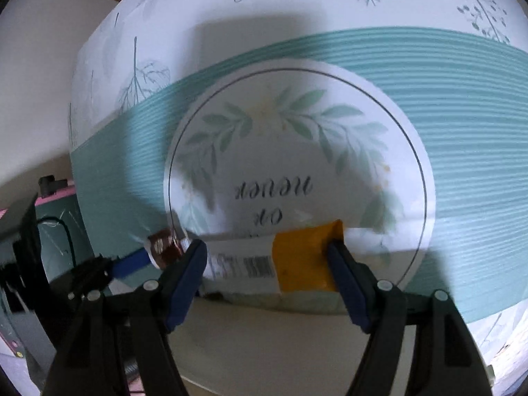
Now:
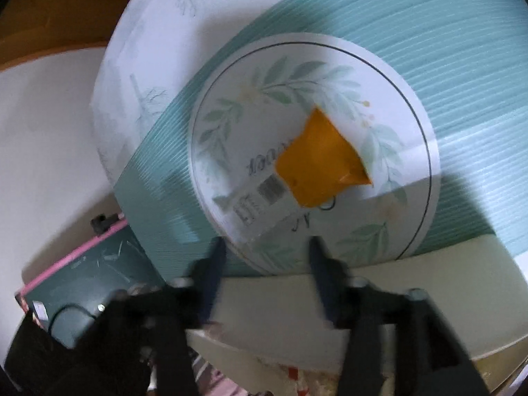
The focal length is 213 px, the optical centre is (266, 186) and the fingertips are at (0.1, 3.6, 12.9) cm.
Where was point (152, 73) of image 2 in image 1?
[160, 44]
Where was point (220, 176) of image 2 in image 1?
[200, 187]
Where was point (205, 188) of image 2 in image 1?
[178, 193]
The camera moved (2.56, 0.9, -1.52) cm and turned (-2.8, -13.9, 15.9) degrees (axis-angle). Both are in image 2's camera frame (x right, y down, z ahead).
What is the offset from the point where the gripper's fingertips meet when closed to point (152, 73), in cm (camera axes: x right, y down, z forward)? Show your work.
Match in image 1: (160, 44)
Lens distortion: too large to triangulate
Estimated depth ≈ 15.8 cm
Right of the camera ≈ -10.8 cm
Down from the camera ≈ -10.6 cm
Offset = (right, down, depth) - fingertips = (-10.8, -10.6, 15.8) - (0.1, 3.6, 12.9) = (-10.9, -14.2, 2.9) cm
Between the fingers? no
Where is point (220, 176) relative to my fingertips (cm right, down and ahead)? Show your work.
Match in image 1: (200, 187)
Lens distortion: small
Without the rotation = (200, 187) rotated by (2.8, 13.9, -15.9) degrees = (254, 187)
Disparity in x = 254 - 220 = 34 px
Pixels from centre = 254 - 266 = -12 px
Depth = (focal length × move right - pixels from centre × move ahead) / disparity = (213 × 2.56 - (-12) × (-1.52)) / 34 = (545.28 - 18.24) / 34 = 527.04 / 34 = 15.5 cm
Right of the camera = (x - centre x) × depth / focal length = (220 - 266) × 15.5 / 213 = -3.3 cm
Down from the camera = (y - centre y) × depth / focal length = (176 - 186) × 15.5 / 213 = -0.7 cm
Offset = (right, down, depth) - fingertips = (-3.3, -0.7, 15.5) - (0.1, 3.6, 12.9) = (-3.4, -4.3, 2.6) cm
Between the fingers? no
